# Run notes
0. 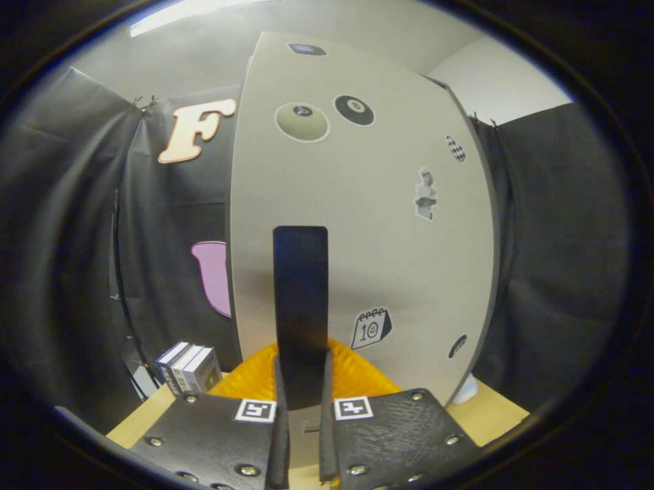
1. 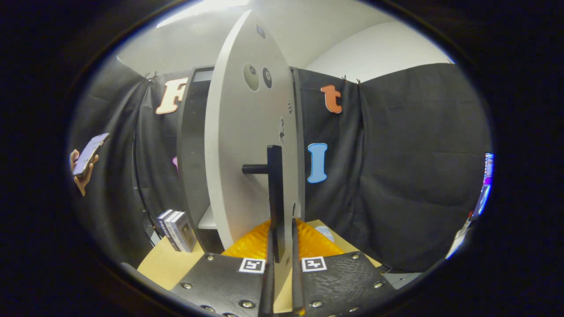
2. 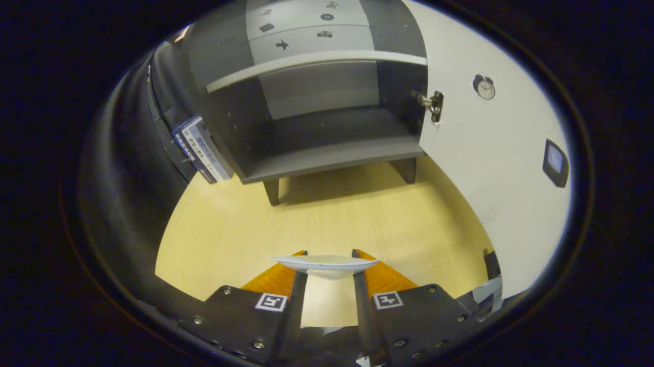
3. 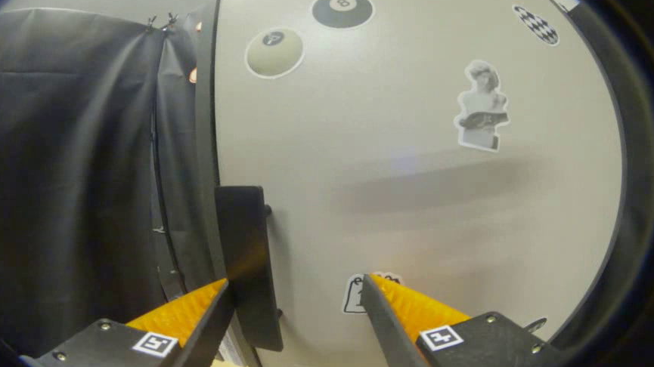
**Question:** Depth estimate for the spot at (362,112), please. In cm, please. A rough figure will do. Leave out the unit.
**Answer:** 12

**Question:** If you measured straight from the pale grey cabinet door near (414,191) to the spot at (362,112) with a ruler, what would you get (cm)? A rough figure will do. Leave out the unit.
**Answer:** 5

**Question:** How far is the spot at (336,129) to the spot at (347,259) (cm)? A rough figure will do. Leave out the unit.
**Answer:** 8

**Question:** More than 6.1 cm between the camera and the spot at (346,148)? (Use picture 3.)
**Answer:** yes

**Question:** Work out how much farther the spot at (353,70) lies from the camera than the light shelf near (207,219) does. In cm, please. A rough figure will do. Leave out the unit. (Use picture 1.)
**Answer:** 61

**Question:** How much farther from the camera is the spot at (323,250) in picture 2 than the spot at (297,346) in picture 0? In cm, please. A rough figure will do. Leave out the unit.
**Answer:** 16

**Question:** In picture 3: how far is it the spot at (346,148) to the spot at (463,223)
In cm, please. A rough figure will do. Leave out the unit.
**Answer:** 8

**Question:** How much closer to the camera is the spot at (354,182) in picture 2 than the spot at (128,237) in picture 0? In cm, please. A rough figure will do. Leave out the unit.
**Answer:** 11

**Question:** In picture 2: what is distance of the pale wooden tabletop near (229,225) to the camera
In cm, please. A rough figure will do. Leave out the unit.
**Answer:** 34

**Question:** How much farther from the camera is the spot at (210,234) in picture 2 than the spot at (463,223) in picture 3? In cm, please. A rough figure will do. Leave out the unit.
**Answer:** 22

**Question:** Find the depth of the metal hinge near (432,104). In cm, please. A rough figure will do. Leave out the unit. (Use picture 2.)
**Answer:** 18

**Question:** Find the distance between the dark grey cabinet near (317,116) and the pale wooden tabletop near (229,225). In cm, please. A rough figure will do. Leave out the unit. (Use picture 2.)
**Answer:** 39

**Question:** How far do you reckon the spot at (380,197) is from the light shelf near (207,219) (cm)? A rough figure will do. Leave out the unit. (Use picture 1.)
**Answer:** 103

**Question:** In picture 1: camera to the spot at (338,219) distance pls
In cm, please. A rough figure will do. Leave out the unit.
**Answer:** 101

